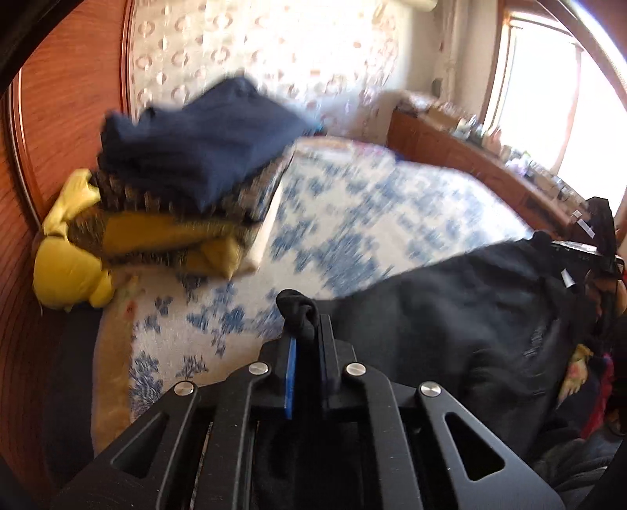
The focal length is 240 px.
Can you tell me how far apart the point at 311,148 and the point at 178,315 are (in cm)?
125.5

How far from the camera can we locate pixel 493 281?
0.658 ft

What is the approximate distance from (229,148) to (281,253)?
0.099 metres

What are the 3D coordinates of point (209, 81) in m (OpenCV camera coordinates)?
(-0.758, -1.399, 1.340)

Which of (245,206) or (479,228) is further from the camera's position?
(479,228)

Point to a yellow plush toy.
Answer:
(67,271)

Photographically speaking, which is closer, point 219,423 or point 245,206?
point 219,423

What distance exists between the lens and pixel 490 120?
1.257 metres

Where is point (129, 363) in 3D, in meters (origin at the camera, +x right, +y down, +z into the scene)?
(-0.121, 0.067, 0.121)

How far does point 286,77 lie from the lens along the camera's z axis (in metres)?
1.490

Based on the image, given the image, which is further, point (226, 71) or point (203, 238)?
point (226, 71)

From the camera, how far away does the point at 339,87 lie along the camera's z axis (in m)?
1.610

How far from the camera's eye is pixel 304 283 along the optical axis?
0.188 metres

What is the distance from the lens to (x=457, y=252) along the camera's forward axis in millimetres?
248

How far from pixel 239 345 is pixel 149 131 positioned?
0.588 feet

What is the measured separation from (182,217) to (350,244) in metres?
0.152

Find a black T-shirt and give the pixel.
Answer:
(451, 314)

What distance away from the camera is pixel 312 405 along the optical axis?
0.346 feet

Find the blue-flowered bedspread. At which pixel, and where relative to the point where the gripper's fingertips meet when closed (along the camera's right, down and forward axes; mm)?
[372, 220], offset (74, -85, 137)

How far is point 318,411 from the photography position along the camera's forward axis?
104 millimetres
